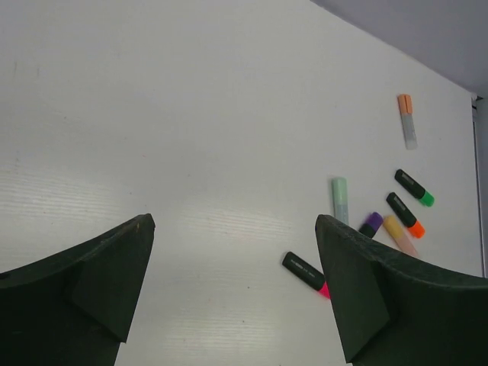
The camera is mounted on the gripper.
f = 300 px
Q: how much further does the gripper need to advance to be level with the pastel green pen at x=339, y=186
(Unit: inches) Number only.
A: 9.2
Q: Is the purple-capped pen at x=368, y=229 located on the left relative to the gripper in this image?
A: no
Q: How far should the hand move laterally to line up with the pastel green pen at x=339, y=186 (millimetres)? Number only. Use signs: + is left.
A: -163
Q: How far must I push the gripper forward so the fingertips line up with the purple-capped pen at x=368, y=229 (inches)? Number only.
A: 7.3
